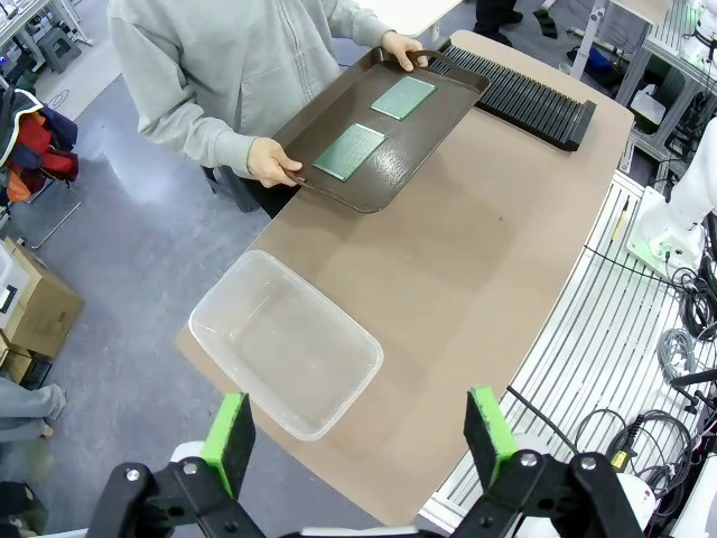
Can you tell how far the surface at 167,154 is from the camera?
213 centimeters.
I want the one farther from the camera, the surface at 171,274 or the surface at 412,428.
The surface at 171,274.
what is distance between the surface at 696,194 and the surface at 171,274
204 centimeters.
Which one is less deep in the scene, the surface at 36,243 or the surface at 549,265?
The surface at 549,265.
